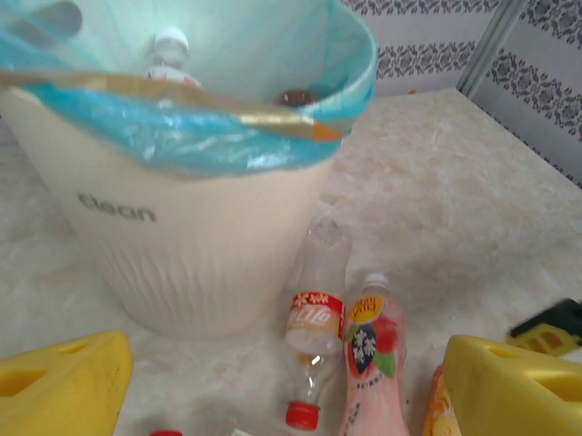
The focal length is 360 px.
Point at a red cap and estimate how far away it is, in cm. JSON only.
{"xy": [302, 417], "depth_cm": 32.2}
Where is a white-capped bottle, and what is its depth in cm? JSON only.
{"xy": [170, 44], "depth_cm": 36.1}
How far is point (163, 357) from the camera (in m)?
0.38
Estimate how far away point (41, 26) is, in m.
0.28
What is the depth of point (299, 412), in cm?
32.4
